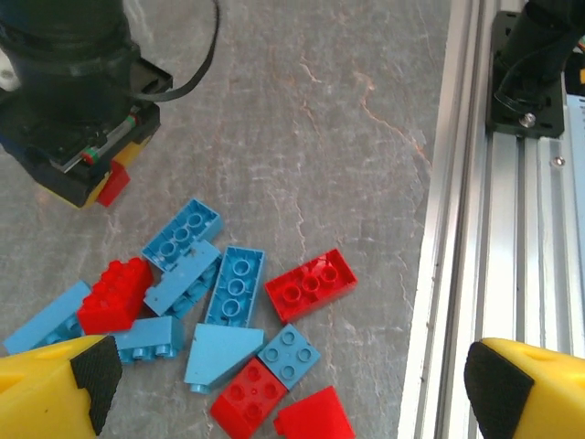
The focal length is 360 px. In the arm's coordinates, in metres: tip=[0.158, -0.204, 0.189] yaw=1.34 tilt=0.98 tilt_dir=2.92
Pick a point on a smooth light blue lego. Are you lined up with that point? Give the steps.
Smooth light blue lego: at (232, 304)
Going straight down, the gripper lands at: (299, 398)
Gap right in the image ≈ -0.048 m
Gap up in the image ≈ 0.065 m
Image right, in the arm's axes = (cos(yaw), sin(yaw)) = (cos(1.34), sin(1.34)) = (0.229, 0.973)
Image up, in the arm's axes = (-sin(yaw), cos(yaw)) = (-0.973, 0.229)
Move = gap right × image right + gap up × image up = -0.048 × (0.229, 0.973) + 0.065 × (-0.973, 0.229) = (-0.074, -0.032) m
New position = tip + move = (0.158, -0.204) + (-0.074, -0.032) = (0.084, -0.236) m
Distance to move = √((-0.074)² + (-0.032)²) = 0.081 m
Lined up (within 0.02 m)? 0.081 ≥ 0.02, so no
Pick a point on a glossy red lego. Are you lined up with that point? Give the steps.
Glossy red lego: at (317, 283)
Going straight down, the gripper lands at: (299, 398)
Gap right in the image ≈ 0.015 m
Gap up in the image ≈ 0.079 m
Image right, in the arm's axes = (cos(yaw), sin(yaw)) = (cos(1.34), sin(1.34)) = (0.229, 0.973)
Image up, in the arm's axes = (-sin(yaw), cos(yaw)) = (-0.973, 0.229)
Move = gap right × image right + gap up × image up = 0.015 × (0.229, 0.973) + 0.079 × (-0.973, 0.229) = (-0.073, 0.033) m
New position = tip + move = (0.158, -0.204) + (-0.073, 0.033) = (0.085, -0.171) m
Distance to move = √((-0.073)² + 0.033²) = 0.080 m
Lined up (within 0.02 m)? 0.080 ≥ 0.02, so no
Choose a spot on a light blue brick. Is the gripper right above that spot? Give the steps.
Light blue brick: at (289, 356)
Going straight down, the gripper lands at: (299, 398)
Gap right in the image ≈ -0.006 m
Gap up in the image ≈ 0.027 m
Image right, in the arm's axes = (cos(yaw), sin(yaw)) = (cos(1.34), sin(1.34)) = (0.229, 0.973)
Image up, in the arm's axes = (-sin(yaw), cos(yaw)) = (-0.973, 0.229)
Move = gap right × image right + gap up × image up = -0.006 × (0.229, 0.973) + 0.027 × (-0.973, 0.229) = (-0.028, 0.000) m
New position = tip + move = (0.158, -0.204) + (-0.028, 0.000) = (0.130, -0.204) m
Distance to move = √((-0.028)² + 0.000²) = 0.028 m
Lined up (within 0.02 m)? 0.028 ≥ 0.02, so no
